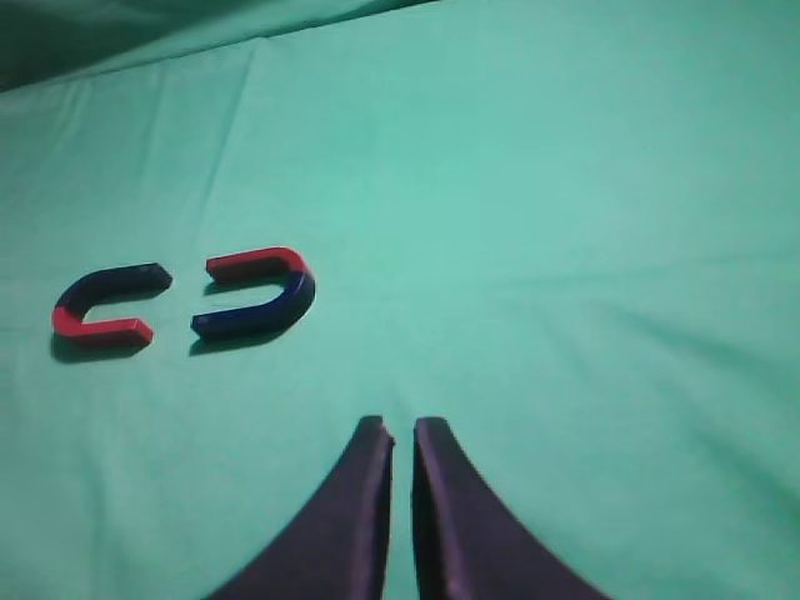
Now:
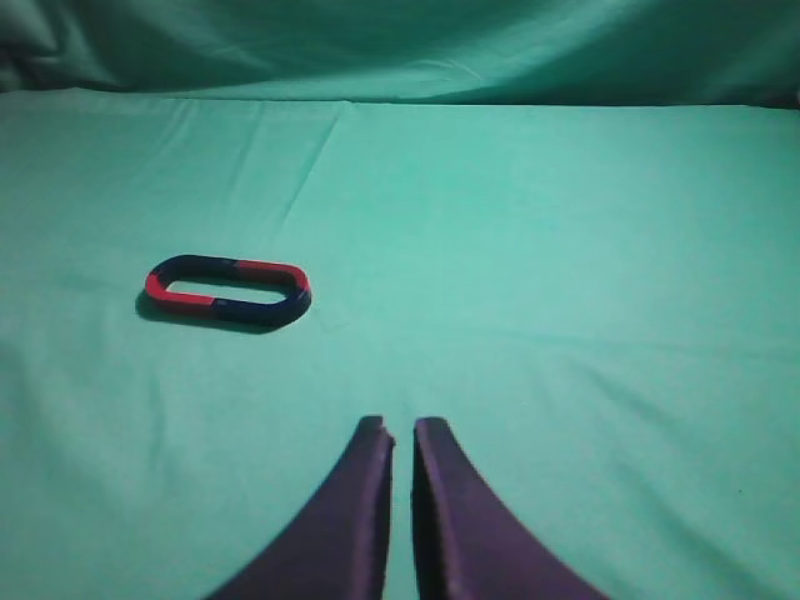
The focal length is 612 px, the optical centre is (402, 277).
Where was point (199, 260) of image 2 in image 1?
[112, 276]
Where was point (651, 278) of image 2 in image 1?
[674, 170]
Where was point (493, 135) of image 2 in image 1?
[440, 37]
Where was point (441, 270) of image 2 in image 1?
[410, 221]
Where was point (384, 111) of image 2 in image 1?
[305, 39]
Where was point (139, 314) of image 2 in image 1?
[56, 357]
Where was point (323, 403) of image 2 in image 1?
[294, 427]
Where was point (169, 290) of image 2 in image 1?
[85, 321]
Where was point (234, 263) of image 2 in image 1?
[152, 268]
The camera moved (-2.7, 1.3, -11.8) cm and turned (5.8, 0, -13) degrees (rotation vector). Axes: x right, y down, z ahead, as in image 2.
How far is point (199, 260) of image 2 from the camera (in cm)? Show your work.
In image 1: (112, 276)
Lens distortion: small
Without the rotation = (112, 276) rotated by (-5.8, 0, 13) degrees = (113, 272)
Parallax in x = 113 - 199 = -86 px
Pixels from centre = 113 - 402 = -289 px
Depth = (focal length × move right - pixels from centre × move ahead) / parallax = (612 × (-2.7) - (-289) × (-11.8)) / (-86) = (-1652.4 - 3410.2) / (-86) = -5062.6 / (-86) = 58.9 cm
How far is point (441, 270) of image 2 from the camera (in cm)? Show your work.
In image 1: (410, 221)
Lens distortion: small
Without the rotation = (410, 221) rotated by (-5.8, 0, 13) degrees = (415, 286)
Parallax in x = 415 - 441 = -26 px
Pixels from centre = 415 - 402 = 13 px
Depth = (focal length × move right - pixels from centre × move ahead) / parallax = (612 × (-2.7) - 13 × (-11.8)) / (-26) = (-1652.4 - (-153.4)) / (-26) = -1499 / (-26) = 57.7 cm
